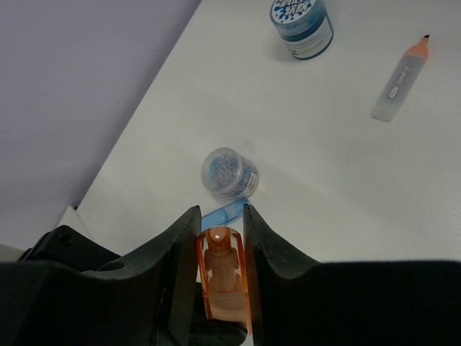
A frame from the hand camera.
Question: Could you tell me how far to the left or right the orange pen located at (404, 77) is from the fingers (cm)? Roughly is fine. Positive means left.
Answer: -19

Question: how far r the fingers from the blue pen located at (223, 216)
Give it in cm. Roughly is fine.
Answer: 23

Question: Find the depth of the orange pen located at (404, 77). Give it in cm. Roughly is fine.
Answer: 30

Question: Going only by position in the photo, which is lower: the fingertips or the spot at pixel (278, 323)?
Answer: the spot at pixel (278, 323)

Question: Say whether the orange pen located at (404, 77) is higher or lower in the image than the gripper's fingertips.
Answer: higher

